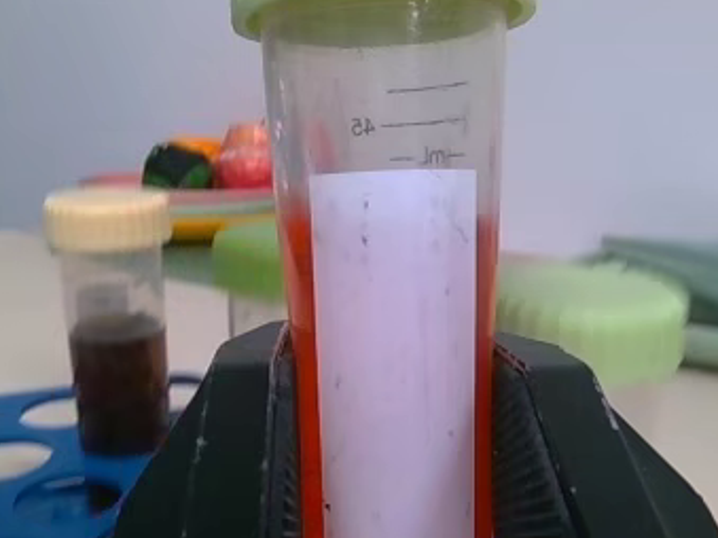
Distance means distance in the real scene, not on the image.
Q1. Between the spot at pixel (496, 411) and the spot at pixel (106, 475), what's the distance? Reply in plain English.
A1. It comes to 15.6 cm.

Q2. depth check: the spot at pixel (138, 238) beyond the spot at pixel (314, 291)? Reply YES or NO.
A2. YES

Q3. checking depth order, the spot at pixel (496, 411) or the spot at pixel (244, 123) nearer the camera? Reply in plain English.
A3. The spot at pixel (496, 411) is closer to the camera.

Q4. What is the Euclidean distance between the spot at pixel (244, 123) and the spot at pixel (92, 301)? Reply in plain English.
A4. Best guess: 57.4 cm.

